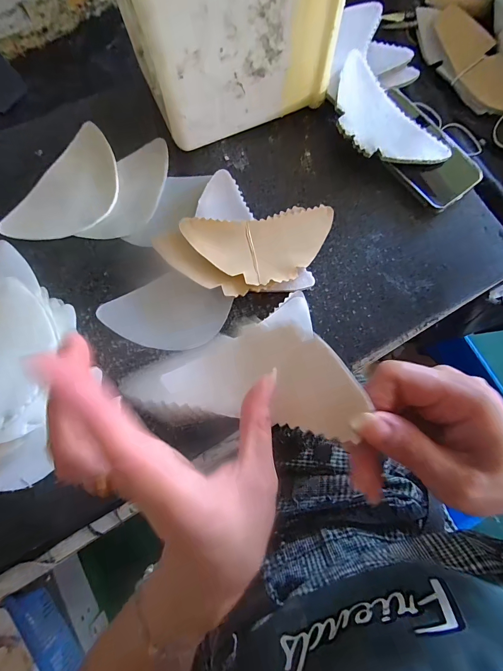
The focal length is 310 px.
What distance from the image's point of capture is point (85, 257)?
305mm

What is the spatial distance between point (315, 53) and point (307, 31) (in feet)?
0.082

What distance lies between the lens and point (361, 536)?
1.001ft

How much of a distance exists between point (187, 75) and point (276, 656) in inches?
16.62

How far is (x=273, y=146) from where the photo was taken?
34.1cm

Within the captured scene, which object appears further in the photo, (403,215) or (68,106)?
(68,106)

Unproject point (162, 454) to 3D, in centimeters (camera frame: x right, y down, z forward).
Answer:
(-3.4, 4.5, 11.7)

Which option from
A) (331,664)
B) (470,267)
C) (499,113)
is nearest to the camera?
(331,664)

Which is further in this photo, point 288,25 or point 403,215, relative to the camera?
point 403,215

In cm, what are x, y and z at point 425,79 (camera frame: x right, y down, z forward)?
(21.9, -32.2, 38.7)

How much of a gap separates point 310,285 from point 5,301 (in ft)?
0.888

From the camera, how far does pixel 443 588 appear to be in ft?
0.645

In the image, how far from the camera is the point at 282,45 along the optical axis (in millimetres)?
261

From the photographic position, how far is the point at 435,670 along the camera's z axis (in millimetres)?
153

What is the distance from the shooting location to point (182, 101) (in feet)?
0.893

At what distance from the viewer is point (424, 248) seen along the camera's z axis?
314mm

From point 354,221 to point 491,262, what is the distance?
0.145 meters

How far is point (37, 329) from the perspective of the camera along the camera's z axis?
25.5cm

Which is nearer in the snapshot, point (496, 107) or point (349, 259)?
point (349, 259)

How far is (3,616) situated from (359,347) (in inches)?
32.22

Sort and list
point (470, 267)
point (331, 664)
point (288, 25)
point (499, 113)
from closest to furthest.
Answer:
point (331, 664) → point (288, 25) → point (470, 267) → point (499, 113)

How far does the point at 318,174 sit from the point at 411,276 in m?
0.146

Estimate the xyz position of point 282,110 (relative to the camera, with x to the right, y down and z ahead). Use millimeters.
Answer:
(32, -236, 324)
